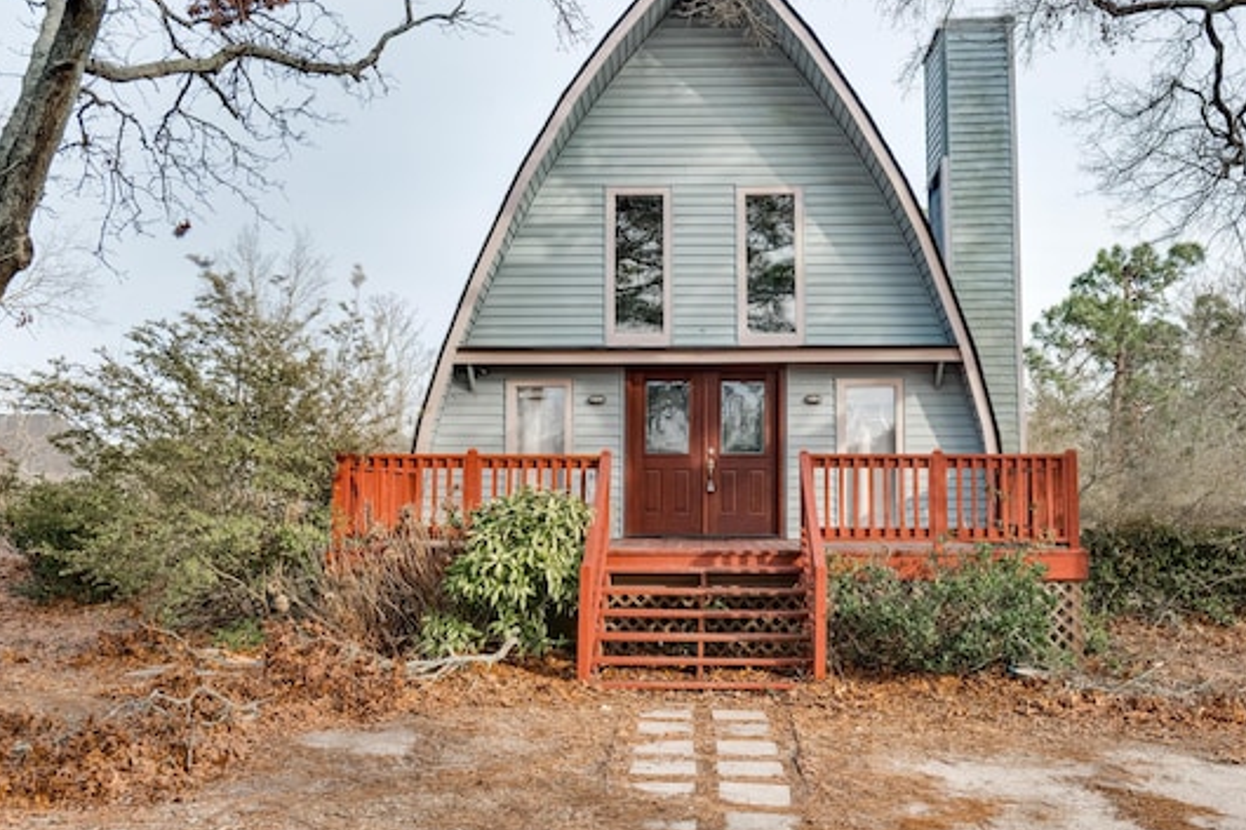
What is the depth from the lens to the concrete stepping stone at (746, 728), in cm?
689.1
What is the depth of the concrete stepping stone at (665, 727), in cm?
691.8
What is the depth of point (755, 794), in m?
5.457
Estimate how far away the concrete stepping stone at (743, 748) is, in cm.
638.5
